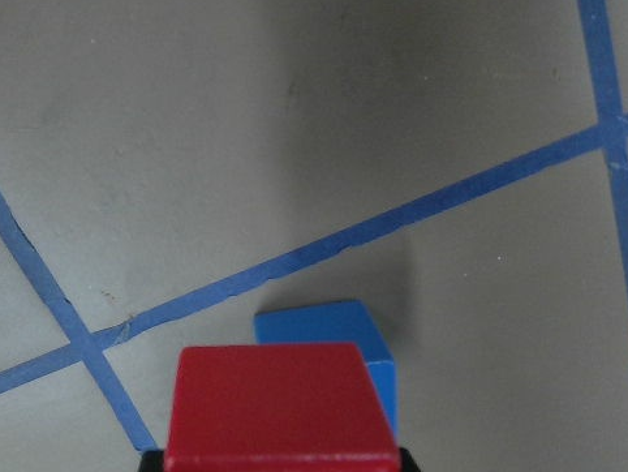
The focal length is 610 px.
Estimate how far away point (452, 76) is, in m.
0.229
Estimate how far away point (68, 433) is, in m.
0.288
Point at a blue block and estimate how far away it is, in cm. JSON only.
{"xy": [344, 321], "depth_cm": 25.2}
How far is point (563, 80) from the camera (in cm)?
23.2
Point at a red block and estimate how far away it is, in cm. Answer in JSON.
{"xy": [283, 464], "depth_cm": 12.4}
